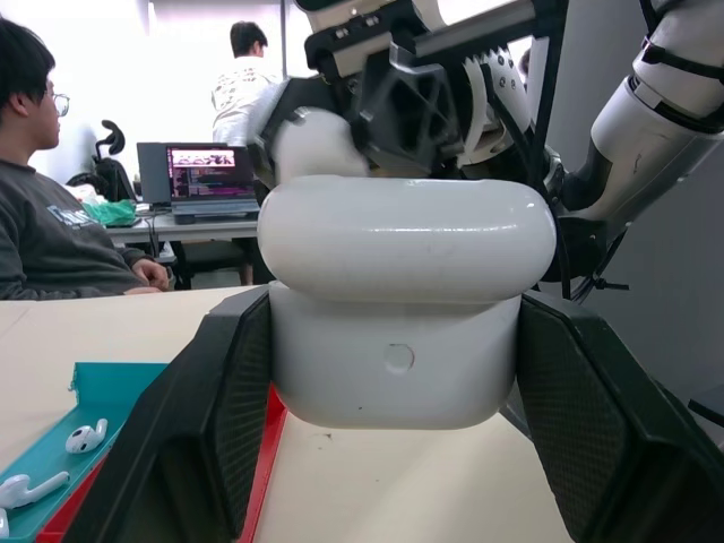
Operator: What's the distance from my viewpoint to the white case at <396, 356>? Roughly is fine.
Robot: 9 cm
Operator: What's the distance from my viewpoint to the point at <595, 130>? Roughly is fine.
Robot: 32 cm
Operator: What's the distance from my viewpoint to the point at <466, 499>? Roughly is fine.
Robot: 29 cm
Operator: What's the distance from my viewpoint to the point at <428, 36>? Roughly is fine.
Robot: 14 cm
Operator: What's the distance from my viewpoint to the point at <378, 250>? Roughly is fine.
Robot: 8 cm
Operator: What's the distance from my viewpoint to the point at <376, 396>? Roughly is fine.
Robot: 9 cm
